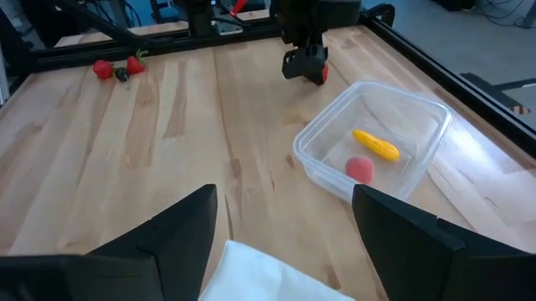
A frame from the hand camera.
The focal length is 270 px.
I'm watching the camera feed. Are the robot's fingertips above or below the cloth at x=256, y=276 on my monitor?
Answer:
Above.
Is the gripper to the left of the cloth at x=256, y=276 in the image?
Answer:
No.
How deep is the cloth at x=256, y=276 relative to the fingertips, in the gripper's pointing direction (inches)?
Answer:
3 inches.
